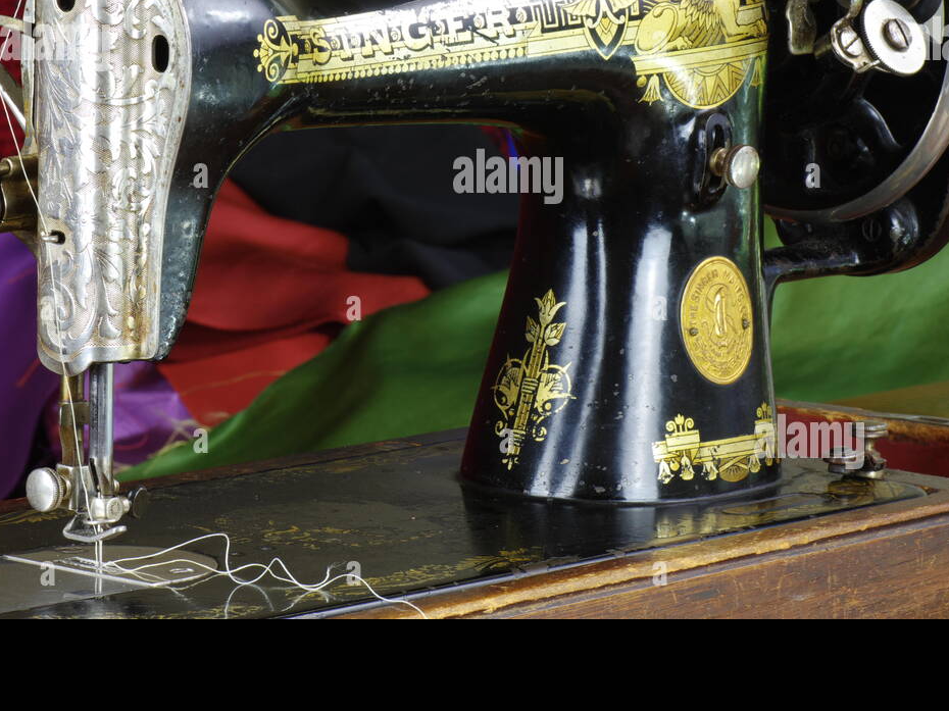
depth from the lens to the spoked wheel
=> 89.5 centimeters
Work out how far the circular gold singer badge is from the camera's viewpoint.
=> 87.5 centimeters
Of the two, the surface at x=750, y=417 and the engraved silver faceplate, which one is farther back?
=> the surface at x=750, y=417
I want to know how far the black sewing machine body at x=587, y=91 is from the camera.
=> 85.0 centimeters
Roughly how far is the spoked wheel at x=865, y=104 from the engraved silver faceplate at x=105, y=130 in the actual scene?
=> 26.1 centimeters
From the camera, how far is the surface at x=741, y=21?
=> 87.1 centimeters
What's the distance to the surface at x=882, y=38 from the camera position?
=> 84.8 centimeters
